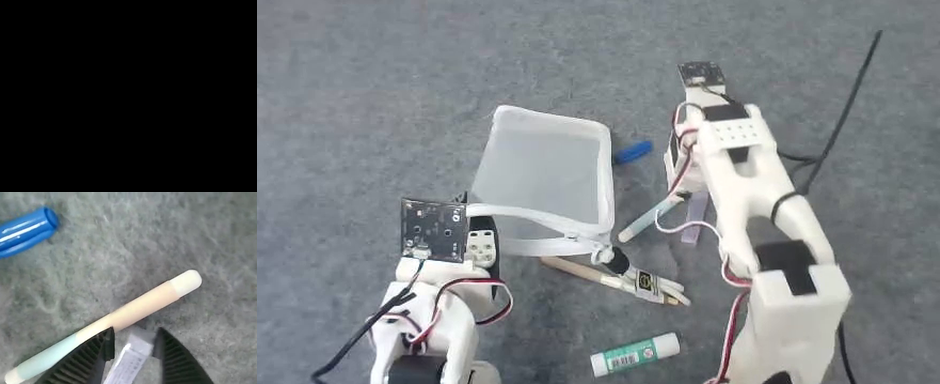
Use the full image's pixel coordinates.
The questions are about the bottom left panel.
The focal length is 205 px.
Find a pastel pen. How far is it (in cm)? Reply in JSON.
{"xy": [129, 311], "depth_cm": 12.0}
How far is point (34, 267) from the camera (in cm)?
11.6
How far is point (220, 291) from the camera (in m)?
0.119
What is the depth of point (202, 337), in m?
0.130
